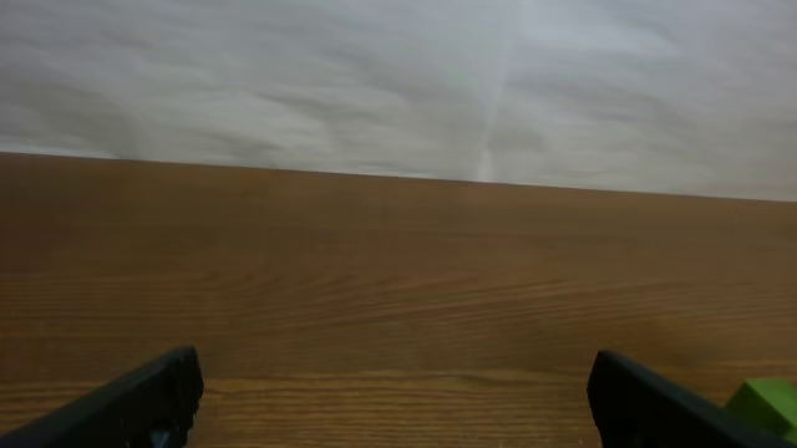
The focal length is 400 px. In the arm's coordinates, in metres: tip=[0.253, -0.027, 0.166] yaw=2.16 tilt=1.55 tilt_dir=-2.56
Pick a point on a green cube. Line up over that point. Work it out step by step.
Green cube: at (768, 405)
Spot straight below the gripper: below the image
Gap right in the image ≈ 0.203 m
Gap up in the image ≈ 0.083 m
Image right, in the arm's axes = (cos(yaw), sin(yaw)) = (cos(2.16), sin(2.16)) = (-0.556, 0.831)
Image up, in the arm's axes = (-sin(yaw), cos(yaw)) = (-0.831, -0.556)
Move = gap right · image right + gap up · image up = 0.203 · (-0.556, 0.831) + 0.083 · (-0.831, -0.556) = (-0.182, 0.123) m
Target = tip + move = (0.253, -0.027) + (-0.182, 0.123) = (0.071, 0.096) m
Length of the move = √((-0.182)² + 0.123²) = 0.220 m
Lined up to begin with (within 0.02 m)? 0.220 ≥ 0.02, so no
